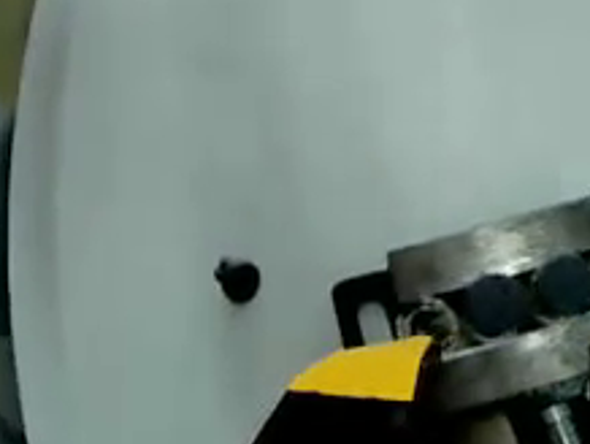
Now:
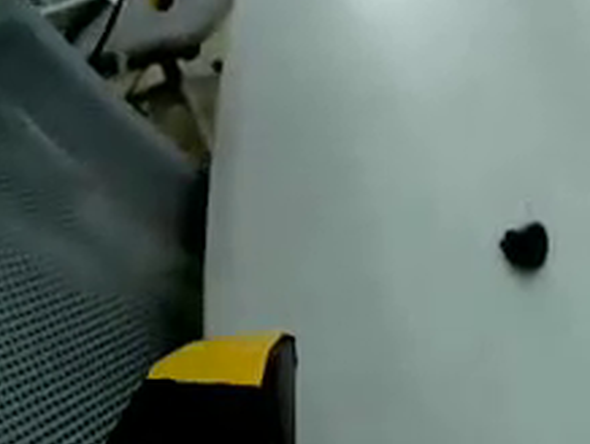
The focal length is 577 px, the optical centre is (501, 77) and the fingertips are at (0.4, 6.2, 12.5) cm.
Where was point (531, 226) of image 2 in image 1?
[243, 264]
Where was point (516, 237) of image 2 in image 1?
[228, 271]
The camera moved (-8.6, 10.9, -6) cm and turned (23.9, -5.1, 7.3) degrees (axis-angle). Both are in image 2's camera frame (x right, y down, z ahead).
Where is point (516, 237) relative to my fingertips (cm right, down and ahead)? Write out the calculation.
Match in image 1: (228, 271)
Lens distortion: too large to triangulate
Depth by eye ≈ 22.1 cm
Right of the camera ≈ 0.6 cm
Down from the camera ≈ 6.3 cm
From the fingertips = (right, down, depth) - fingertips = (0.6, 6.3, 22.1) - (0.4, 6.2, 12.5) = (0.2, 0.1, 9.6) cm
Between the fingers? no
